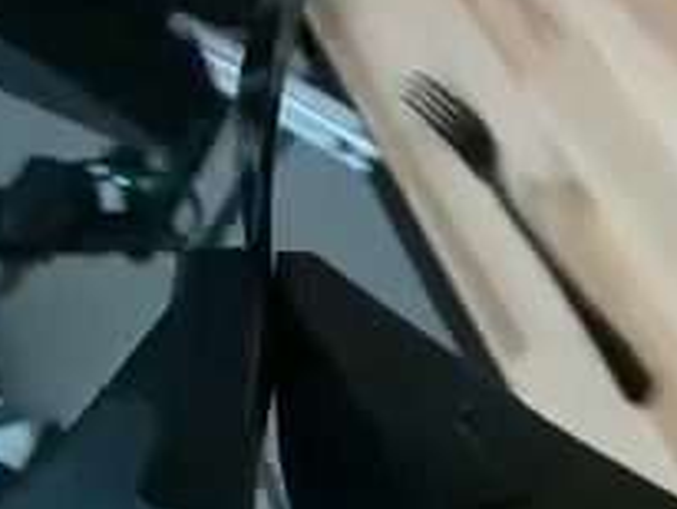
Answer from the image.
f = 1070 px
Q: Depth of the surface at [229, 272] from the viewer?
A: 3.9 in
Q: So how far is the surface at [229, 272] from the surface at [609, 259]?
A: 15.2 in
Q: Work out how far the surface at [648, 246] is from the camera's viewpoint.
A: 17.6 in
Q: What distance separates the surface at [335, 447] from the camera?
A: 3.4 in
